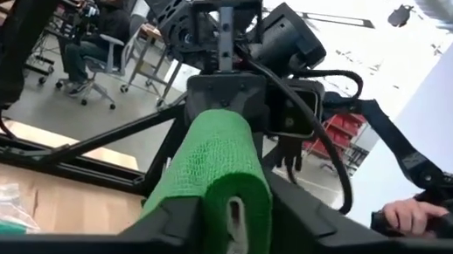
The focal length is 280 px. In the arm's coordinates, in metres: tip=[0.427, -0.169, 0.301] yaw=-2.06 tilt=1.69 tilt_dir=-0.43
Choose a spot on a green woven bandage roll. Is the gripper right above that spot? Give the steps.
Green woven bandage roll: at (213, 172)
Going straight down, the gripper lands at: (227, 180)
Gap right in the image ≈ -0.012 m
Gap up in the image ≈ -0.028 m, after correcting for the viewing angle (in raw pixels, the point is above the landing spot)
Image right, in the arm's axes = (cos(yaw), sin(yaw)) = (cos(-2.06), sin(-2.06)) = (-0.470, -0.883)
Image up, in the arm's axes = (-sin(yaw), cos(yaw)) = (0.883, -0.470)
Move = gap right · image right + gap up · image up = -0.012 · (-0.470, -0.883) + (-0.028) · (0.883, -0.470) = (-0.019, 0.024) m
Target = tip + move = (0.427, -0.169) + (-0.019, 0.024) = (0.408, -0.145) m
Distance to move = √((-0.019)² + 0.024²) = 0.031 m
Lined up (within 0.02 m)? 0.031 ≥ 0.02, so no
